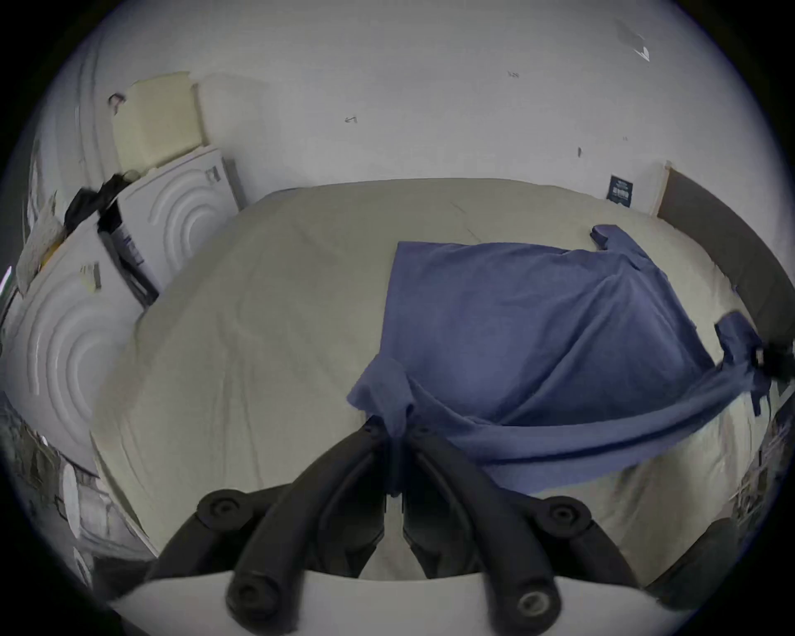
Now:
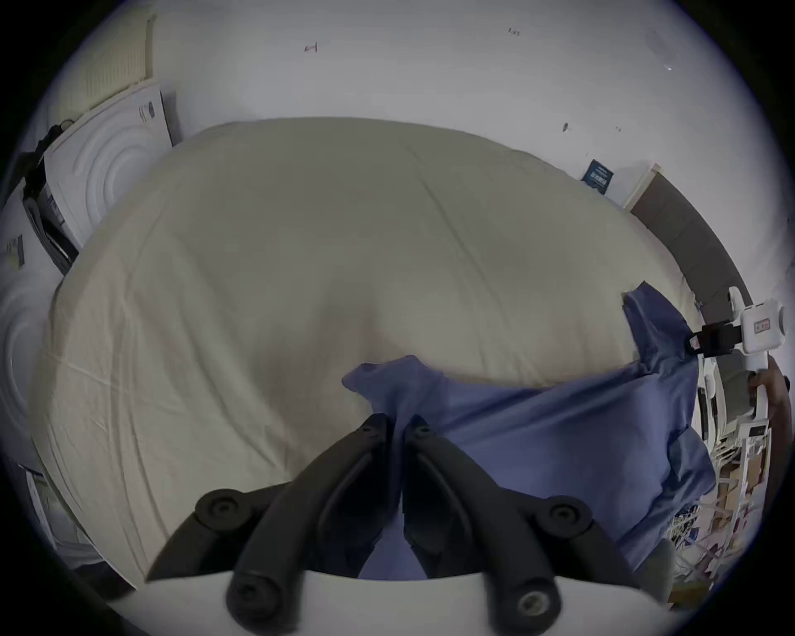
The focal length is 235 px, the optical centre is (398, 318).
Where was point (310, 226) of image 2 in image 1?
[395, 270]
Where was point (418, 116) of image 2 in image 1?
[453, 169]
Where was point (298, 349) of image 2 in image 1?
[403, 349]
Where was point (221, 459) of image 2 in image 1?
[342, 429]
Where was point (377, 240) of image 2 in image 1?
[447, 276]
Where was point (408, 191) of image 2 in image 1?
[461, 239]
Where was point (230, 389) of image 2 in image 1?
[352, 379]
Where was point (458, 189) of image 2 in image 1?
[499, 231]
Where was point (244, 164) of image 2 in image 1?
[323, 225]
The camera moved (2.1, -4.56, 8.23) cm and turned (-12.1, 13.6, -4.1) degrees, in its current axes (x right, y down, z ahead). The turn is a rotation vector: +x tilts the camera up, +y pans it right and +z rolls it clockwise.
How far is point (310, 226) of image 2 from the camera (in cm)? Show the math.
In image 1: (395, 270)
Lens distortion: too large to triangulate
Depth by eye ≈ 23.5 cm
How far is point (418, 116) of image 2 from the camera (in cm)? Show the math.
In image 1: (453, 169)
Lens distortion: too large to triangulate
Depth by eye ≈ 63.0 cm
